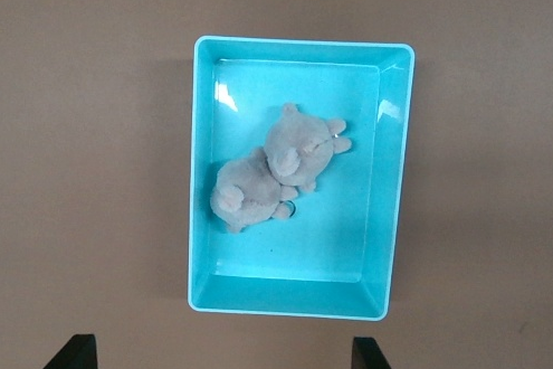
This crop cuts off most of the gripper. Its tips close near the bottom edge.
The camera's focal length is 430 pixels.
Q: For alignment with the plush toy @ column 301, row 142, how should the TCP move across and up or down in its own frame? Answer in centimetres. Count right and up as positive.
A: 6.8, 9.7
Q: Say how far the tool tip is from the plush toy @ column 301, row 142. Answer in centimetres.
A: 37.7
